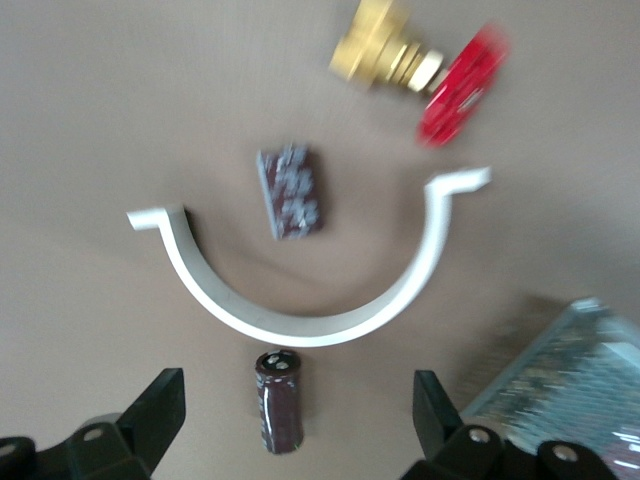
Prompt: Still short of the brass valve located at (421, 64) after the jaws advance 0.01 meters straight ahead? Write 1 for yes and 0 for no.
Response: 1

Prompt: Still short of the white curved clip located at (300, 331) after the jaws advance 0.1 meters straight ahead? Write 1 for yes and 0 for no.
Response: 0

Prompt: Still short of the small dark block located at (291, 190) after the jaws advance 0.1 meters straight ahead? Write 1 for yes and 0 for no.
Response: 0

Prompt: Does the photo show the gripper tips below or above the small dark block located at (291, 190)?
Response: below

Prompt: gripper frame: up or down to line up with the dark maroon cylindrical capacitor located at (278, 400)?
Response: down

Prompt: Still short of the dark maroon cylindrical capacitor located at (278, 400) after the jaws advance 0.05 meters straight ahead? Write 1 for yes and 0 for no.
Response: 1

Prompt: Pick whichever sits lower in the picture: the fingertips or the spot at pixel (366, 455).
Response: the spot at pixel (366, 455)

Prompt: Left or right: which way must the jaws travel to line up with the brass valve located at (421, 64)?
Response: right

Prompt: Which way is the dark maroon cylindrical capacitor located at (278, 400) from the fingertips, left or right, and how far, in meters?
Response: left by 0.02 meters

